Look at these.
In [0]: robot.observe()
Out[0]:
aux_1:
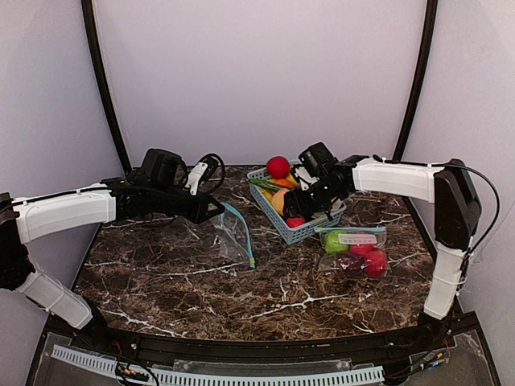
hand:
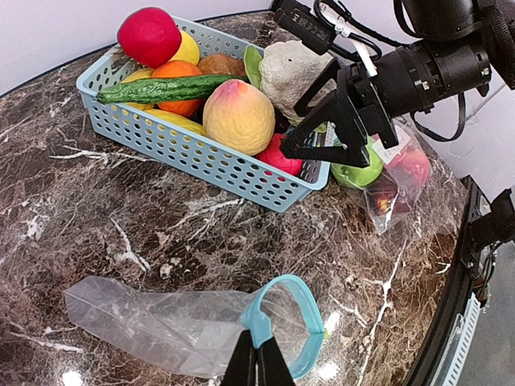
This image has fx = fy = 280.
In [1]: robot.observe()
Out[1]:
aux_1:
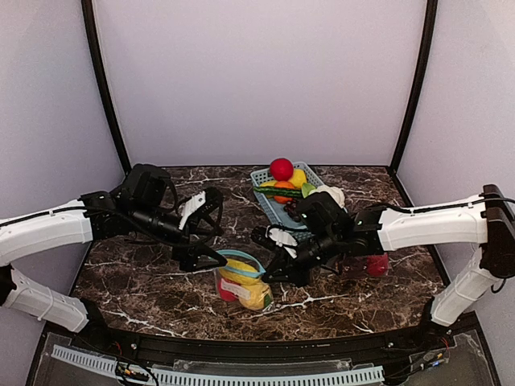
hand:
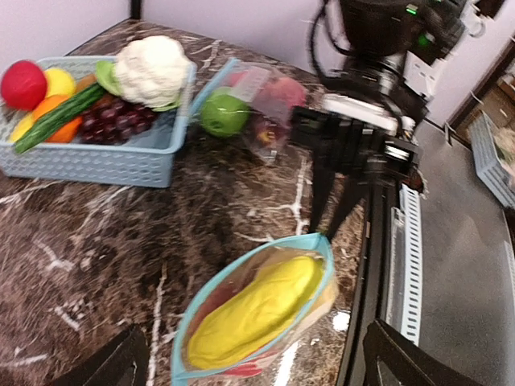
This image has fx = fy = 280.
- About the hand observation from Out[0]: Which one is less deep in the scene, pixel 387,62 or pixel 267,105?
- Pixel 387,62
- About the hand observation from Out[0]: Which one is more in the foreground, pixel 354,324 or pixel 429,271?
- Pixel 354,324
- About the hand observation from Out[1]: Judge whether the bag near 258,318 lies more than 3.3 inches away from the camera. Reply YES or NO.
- YES
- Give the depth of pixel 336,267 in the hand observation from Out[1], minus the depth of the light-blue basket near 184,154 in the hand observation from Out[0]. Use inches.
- 2.4 inches
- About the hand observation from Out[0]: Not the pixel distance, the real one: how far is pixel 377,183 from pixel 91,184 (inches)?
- 14.2 inches
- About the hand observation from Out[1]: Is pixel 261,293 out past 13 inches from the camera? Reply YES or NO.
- NO
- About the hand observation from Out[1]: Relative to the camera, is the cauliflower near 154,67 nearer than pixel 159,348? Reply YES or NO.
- NO
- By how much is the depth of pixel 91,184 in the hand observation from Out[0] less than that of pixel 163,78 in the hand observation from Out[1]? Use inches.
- 1.9 inches
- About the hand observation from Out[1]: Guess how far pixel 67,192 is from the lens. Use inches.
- 12.7 inches
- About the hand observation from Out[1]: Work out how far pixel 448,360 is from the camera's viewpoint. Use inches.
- 11.7 inches
